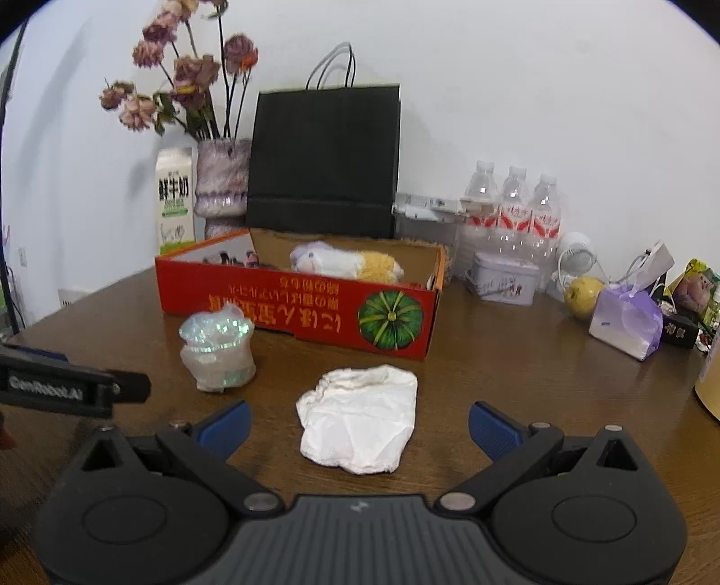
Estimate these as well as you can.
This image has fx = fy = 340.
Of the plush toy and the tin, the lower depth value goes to the plush toy.
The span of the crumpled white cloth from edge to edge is 3.0 inches.
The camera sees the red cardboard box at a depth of 12.6 inches.
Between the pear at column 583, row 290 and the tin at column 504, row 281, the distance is 5.1 inches.
